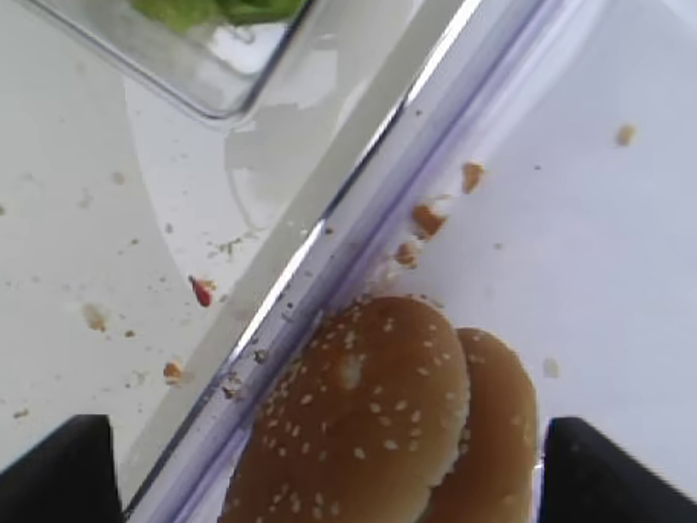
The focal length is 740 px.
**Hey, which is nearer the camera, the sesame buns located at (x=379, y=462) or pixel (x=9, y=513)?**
Pixel (x=9, y=513) is closest.

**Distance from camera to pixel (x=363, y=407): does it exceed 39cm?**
no

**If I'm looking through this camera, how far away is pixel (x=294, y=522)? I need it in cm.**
That's 16.3cm.

